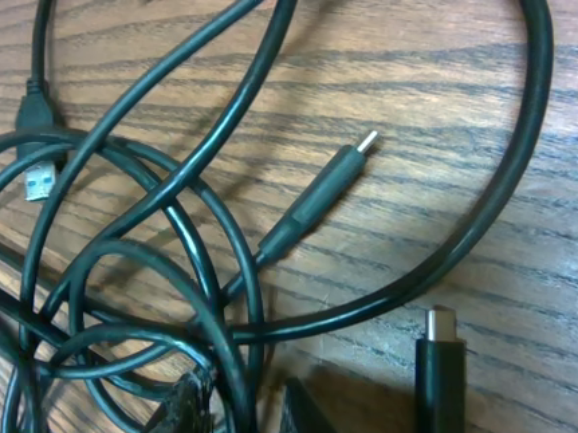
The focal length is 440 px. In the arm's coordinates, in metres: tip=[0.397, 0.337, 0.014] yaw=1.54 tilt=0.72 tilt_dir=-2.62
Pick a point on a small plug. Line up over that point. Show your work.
Small plug: at (303, 215)
Spot straight below the gripper: (250, 398)
Gap right in the image: about 0.008 m
Gap up in the image: about 0.043 m
Image right, in the arm's axes = (cos(yaw), sin(yaw)) = (cos(1.54), sin(1.54)) = (0.031, 1.000)
Image up, in the arm's axes = (-sin(yaw), cos(yaw)) = (-1.000, 0.031)
Move = gap right * image right + gap up * image up = 0.008 * (0.031, 1.000) + 0.043 * (-1.000, 0.031) = (-0.043, 0.009) m
Target = tip + move = (0.397, 0.337) + (-0.043, 0.009) = (0.354, 0.346) m
Length of the move = sqrt((-0.043)^2 + 0.009^2) = 0.044 m
Lined up before the move (within 0.02 m)? 0.044 >= 0.02, so no
